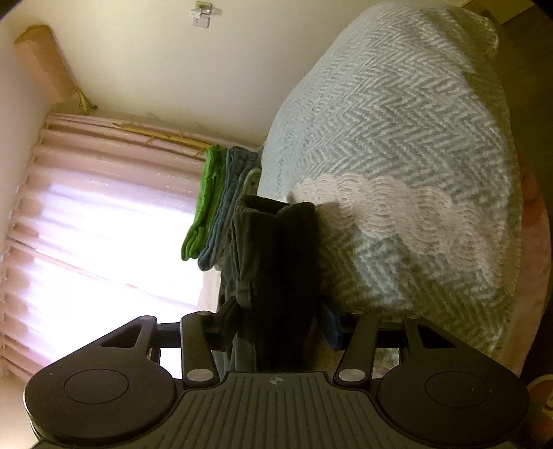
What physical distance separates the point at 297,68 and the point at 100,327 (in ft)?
7.749

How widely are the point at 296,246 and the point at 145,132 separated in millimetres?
2055

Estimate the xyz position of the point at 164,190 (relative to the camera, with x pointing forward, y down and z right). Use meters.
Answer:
(1.826, -0.354, -0.875)

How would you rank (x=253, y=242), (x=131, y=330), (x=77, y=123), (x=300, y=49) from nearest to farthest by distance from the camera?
(x=131, y=330)
(x=253, y=242)
(x=300, y=49)
(x=77, y=123)

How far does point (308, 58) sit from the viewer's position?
1135 millimetres

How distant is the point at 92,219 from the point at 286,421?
2.192 metres

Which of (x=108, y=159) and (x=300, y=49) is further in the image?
(x=108, y=159)

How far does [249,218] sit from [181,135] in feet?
6.404

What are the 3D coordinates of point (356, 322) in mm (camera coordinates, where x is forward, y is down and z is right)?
(91, 33, 30)

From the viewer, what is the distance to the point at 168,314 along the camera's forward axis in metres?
1.840

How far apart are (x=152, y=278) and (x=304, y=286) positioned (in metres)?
1.970

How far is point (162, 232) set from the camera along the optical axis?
1829 millimetres

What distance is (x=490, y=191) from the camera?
0.256ft

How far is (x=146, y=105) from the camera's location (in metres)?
1.630

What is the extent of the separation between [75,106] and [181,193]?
1360 millimetres

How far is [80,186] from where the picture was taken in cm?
161.5

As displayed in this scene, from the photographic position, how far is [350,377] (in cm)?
5.6

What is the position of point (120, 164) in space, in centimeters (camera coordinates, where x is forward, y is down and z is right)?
(168.4, -56.1, -122.7)

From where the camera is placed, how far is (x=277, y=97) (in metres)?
1.516

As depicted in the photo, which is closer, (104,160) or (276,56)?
(276,56)

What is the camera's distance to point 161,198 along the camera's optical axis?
1.821 m

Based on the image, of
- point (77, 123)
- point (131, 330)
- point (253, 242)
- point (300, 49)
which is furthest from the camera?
point (77, 123)

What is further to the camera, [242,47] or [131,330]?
[242,47]
